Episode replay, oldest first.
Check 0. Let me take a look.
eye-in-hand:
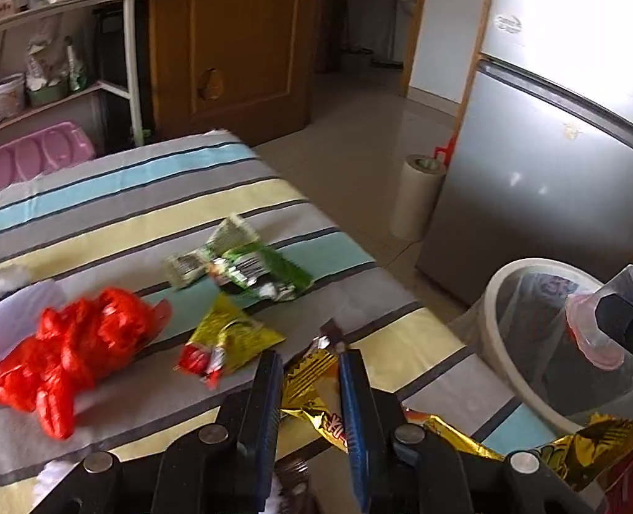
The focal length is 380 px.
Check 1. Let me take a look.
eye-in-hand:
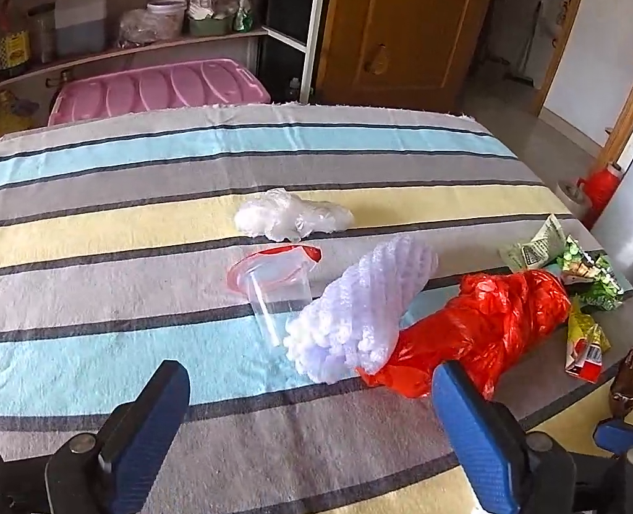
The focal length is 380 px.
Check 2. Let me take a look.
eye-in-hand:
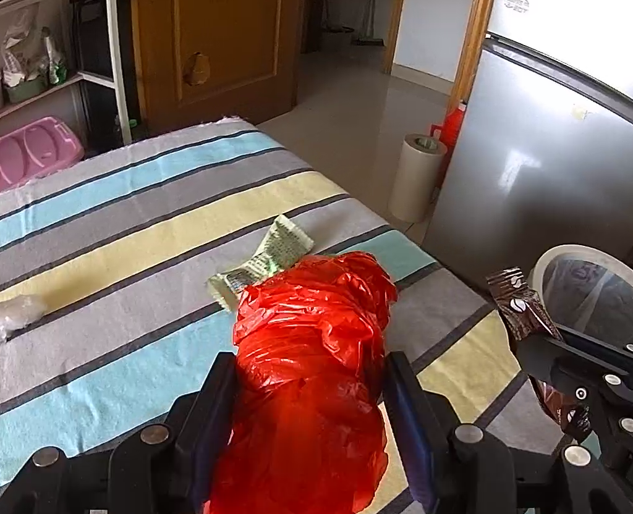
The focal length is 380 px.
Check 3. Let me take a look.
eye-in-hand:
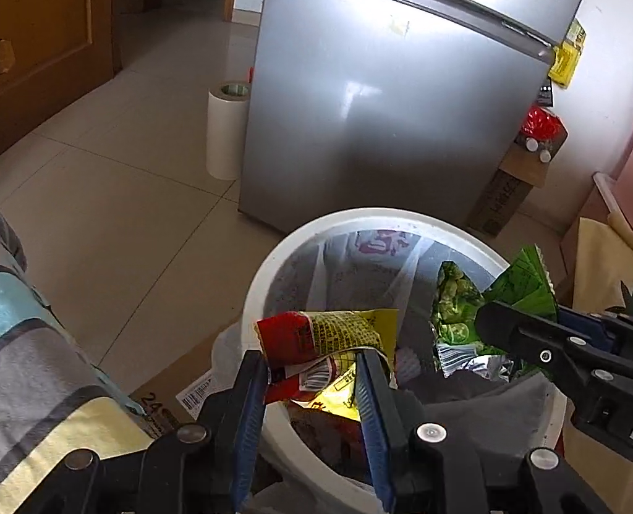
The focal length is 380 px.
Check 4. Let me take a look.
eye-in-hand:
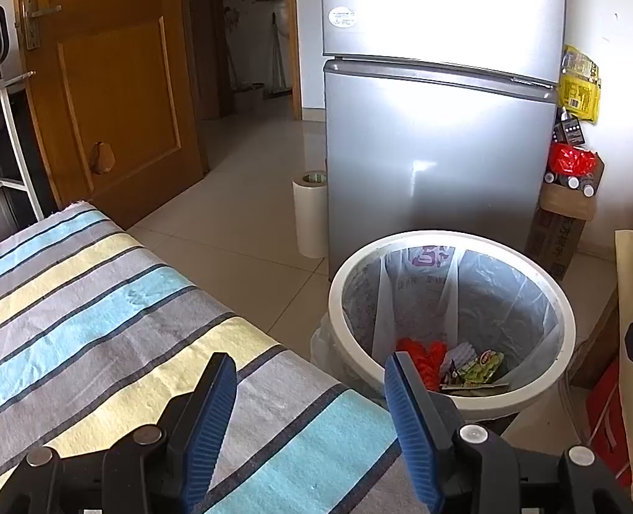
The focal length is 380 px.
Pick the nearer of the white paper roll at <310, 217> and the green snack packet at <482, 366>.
green snack packet

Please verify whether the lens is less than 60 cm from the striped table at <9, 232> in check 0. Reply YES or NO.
YES.

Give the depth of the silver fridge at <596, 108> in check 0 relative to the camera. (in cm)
54.0

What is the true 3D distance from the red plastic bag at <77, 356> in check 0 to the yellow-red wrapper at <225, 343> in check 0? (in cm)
8.5

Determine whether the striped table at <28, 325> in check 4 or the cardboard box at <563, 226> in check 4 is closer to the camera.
striped table

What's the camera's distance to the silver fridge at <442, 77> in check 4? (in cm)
63.5

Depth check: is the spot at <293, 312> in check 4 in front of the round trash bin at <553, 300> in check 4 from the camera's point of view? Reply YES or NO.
NO.

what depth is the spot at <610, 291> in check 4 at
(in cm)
100.5

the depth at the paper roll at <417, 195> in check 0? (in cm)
108.0

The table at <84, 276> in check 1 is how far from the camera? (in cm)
19.4

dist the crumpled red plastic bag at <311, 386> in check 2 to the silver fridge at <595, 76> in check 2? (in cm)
77.9

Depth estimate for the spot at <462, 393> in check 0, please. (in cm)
21.9

